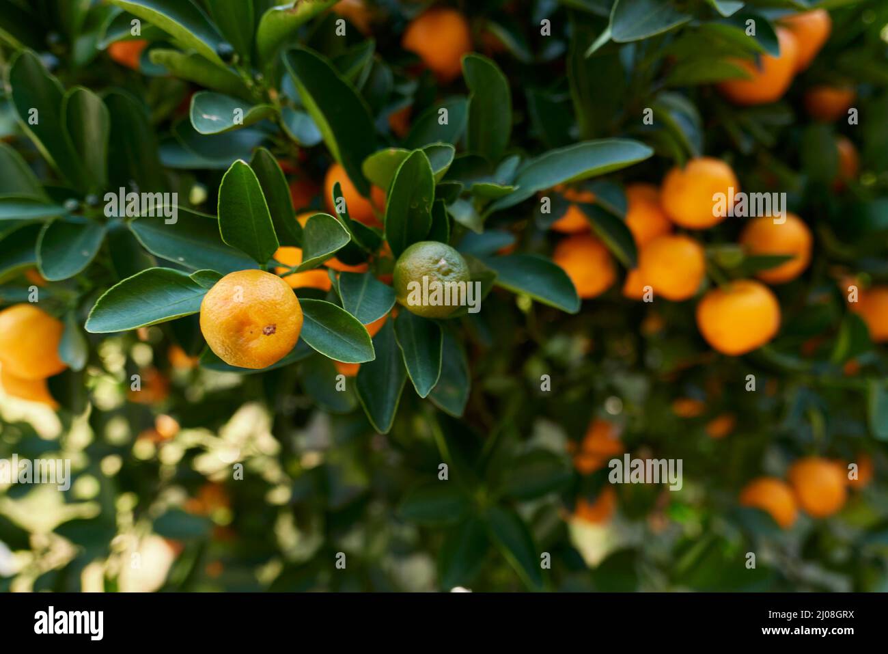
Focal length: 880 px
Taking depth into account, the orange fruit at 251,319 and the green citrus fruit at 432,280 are 8 cm apart.
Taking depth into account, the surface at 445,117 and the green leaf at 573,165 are 8 cm apart.
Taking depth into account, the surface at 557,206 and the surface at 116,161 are 24 cm apart.
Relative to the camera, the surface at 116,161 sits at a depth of 46 cm.
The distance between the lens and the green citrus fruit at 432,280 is 36 cm.
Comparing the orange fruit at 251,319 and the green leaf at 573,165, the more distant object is the green leaf.
